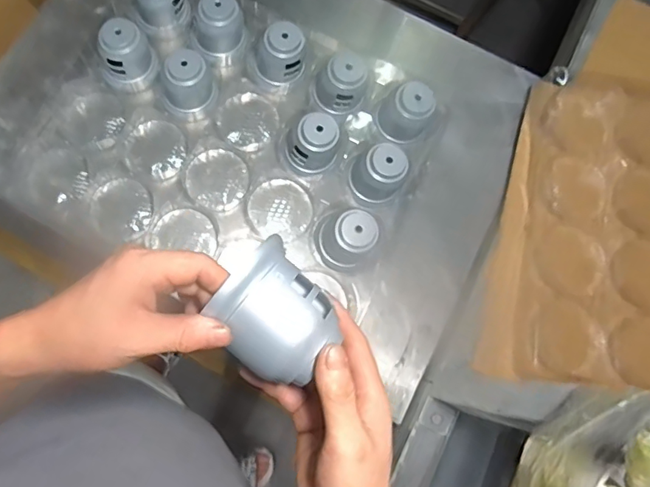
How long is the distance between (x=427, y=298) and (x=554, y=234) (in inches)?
7.73

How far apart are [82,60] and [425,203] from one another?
0.596 metres

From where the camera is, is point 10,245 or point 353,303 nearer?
point 353,303

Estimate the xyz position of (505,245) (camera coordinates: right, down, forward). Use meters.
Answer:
(0.255, 0.002, 0.751)

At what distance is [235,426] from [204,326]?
1.095 metres

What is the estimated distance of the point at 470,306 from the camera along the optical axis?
2.410 feet

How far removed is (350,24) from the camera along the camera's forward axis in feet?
2.703

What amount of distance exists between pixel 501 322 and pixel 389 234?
0.194m

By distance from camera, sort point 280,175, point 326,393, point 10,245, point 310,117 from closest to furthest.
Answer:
point 326,393, point 310,117, point 280,175, point 10,245

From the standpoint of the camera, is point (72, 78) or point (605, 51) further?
point (605, 51)

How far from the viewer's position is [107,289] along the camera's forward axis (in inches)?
10.37

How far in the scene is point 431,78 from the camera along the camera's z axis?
2.811ft

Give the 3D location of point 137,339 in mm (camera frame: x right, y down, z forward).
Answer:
(-110, 56, 270)

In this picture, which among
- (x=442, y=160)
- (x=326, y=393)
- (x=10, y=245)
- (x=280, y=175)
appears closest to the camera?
(x=326, y=393)

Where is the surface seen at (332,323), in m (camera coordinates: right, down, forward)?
(0.004, 0.052, 0.324)

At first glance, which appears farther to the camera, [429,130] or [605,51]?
[605,51]

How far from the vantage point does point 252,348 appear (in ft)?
1.002

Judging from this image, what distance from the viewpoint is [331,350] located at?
1.009 ft

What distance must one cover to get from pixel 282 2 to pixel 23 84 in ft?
1.530

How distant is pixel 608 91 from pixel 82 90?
0.825 m

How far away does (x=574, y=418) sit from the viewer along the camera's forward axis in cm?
39.2

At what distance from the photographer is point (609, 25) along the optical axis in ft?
2.899

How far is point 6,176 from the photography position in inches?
26.06
